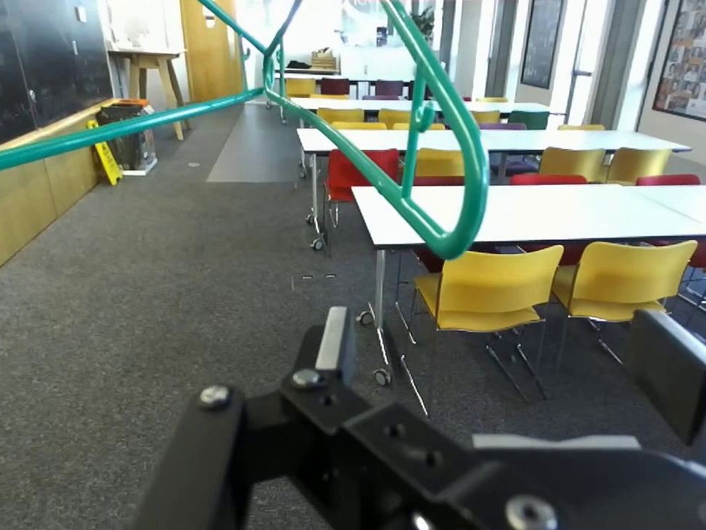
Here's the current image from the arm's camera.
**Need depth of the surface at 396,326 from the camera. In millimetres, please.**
About 2723 mm

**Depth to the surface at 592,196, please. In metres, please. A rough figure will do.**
About 2.44 m

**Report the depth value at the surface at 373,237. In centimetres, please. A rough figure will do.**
About 188 cm

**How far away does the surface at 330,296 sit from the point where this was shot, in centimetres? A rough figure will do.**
About 301 cm

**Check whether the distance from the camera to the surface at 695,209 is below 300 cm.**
Yep

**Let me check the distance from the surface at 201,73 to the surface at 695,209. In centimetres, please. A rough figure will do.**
About 663 cm

